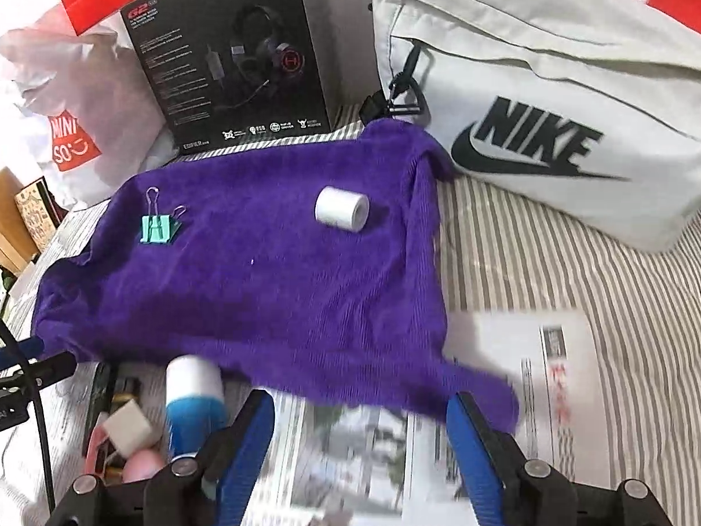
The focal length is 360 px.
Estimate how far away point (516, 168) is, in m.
0.244
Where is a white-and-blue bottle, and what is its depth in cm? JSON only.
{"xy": [194, 400], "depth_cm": 17.7}
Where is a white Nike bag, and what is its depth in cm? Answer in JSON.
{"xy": [556, 116], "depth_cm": 19.3}
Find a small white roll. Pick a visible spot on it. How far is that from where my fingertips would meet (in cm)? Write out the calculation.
Where the fingertips would meet: pixel (364, 405), depth ~ 12.9 cm
Small white roll: pixel (342, 209), depth ~ 25.1 cm
Ahead = object depth - fingertip depth = 25.1 - 12.9 = 12.2 cm
Right of the fingertips ~ -1.5 cm
Down from the fingertips ~ -10.7 cm
Total distance = sqrt(ahead**2 + right**2 + down**2) = sqrt(12.2**2 + (-1.5)**2 + (-10.7)**2) = 16.3 cm
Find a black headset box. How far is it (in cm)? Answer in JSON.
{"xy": [237, 58], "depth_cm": 29.6}
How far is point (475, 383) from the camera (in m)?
0.162
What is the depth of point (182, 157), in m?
0.411
